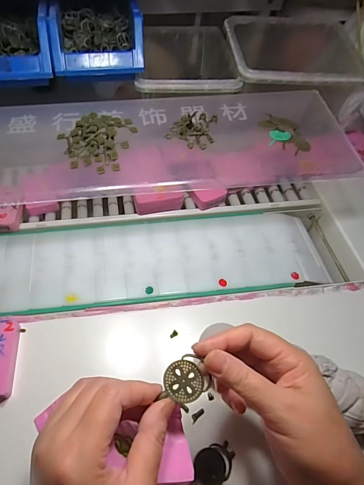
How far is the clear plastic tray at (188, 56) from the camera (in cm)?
54.7
